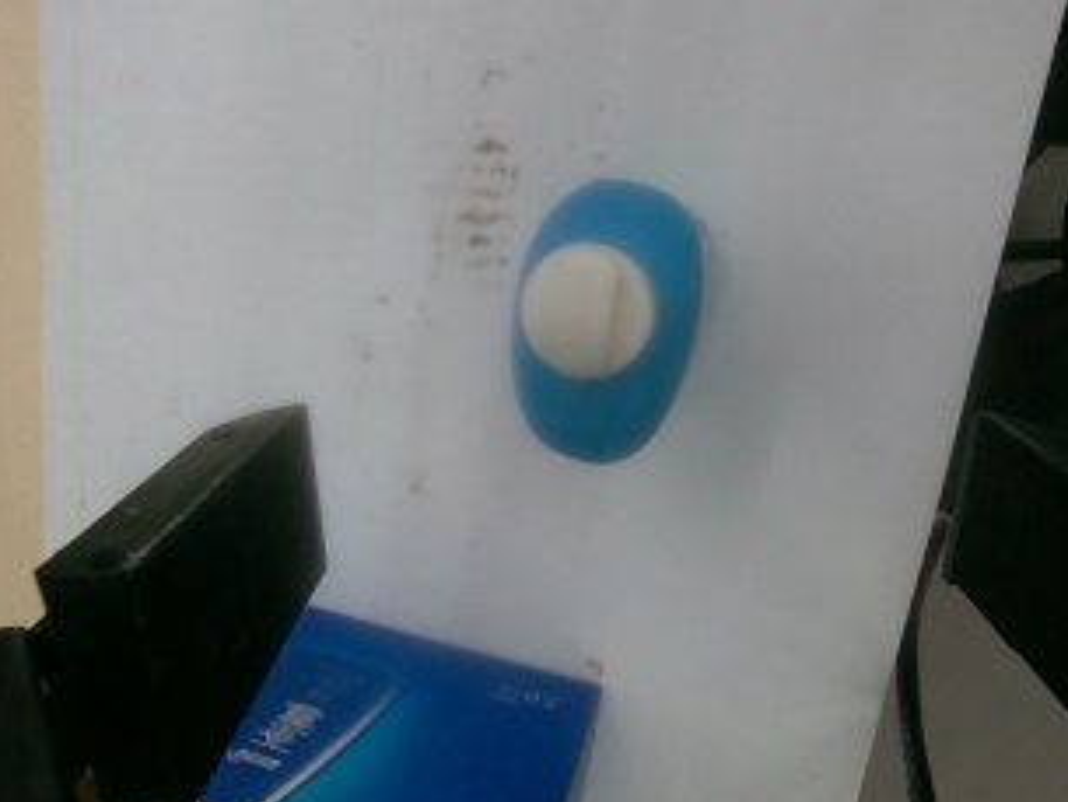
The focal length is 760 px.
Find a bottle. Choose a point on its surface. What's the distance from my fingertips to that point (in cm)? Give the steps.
Where the fingertips would meet: pixel (622, 471), depth ≈ 11.4 cm
Bottle: pixel (611, 316), depth ≈ 18.2 cm
Forward = object depth − fingertip depth = 18.2 − 11.4 = 6.8 cm
Right of the fingertips ≈ 0.3 cm
Down from the fingertips ≈ -3.2 cm
Straight-line distance = √(forward² + right² + down²) = √(6.8² + 0.3² + (-3.2)²) = 7.5 cm
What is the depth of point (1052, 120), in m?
0.45
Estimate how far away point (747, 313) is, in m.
0.36
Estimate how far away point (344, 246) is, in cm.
39.8
